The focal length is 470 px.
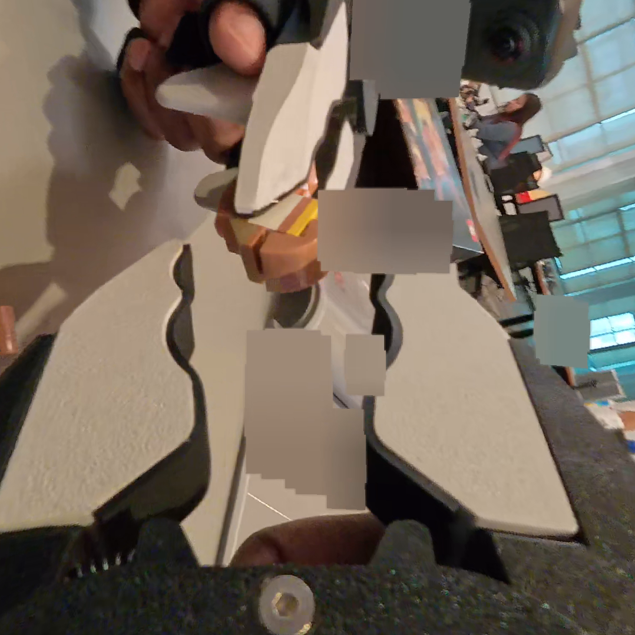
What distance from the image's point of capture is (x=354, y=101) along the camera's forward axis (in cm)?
20.0

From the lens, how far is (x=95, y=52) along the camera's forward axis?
0.220 metres

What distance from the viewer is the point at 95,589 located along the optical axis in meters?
0.052

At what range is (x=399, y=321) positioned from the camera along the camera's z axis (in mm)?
98

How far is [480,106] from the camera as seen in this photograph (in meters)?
3.893

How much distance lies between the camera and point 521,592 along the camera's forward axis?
59mm

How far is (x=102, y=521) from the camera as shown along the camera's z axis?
0.205ft

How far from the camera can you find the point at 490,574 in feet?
0.212
